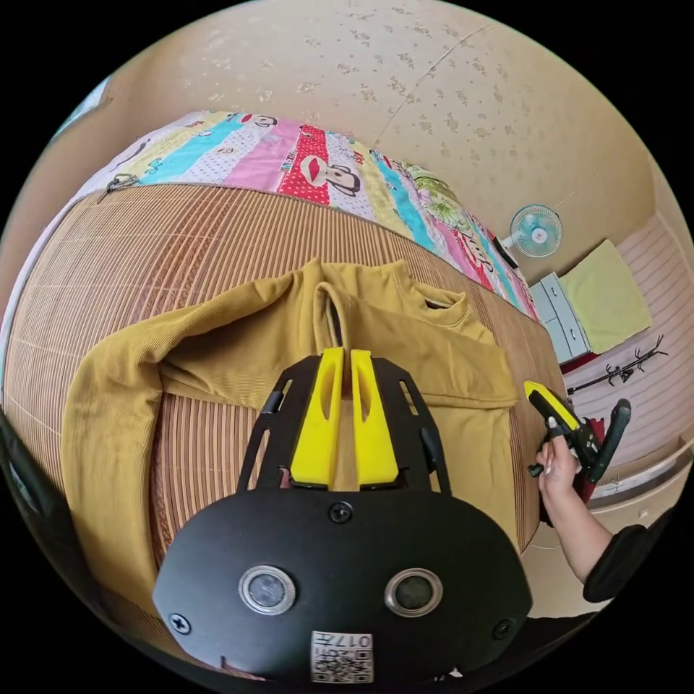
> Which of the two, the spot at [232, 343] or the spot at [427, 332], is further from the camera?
the spot at [427, 332]
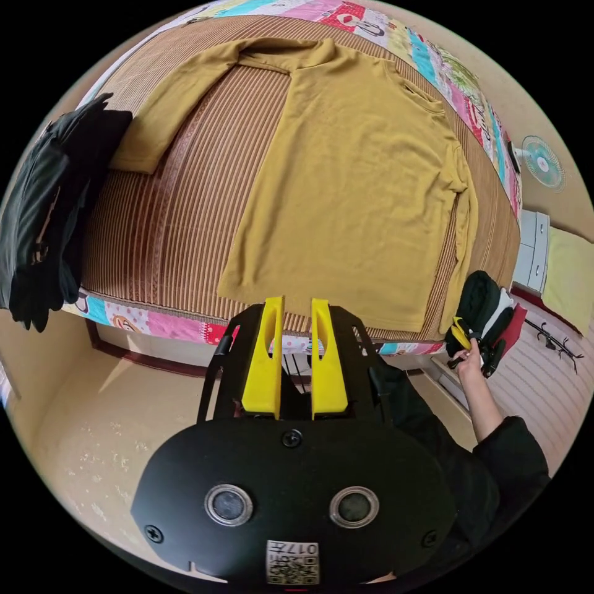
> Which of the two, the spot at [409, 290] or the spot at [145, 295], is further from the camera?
the spot at [409, 290]
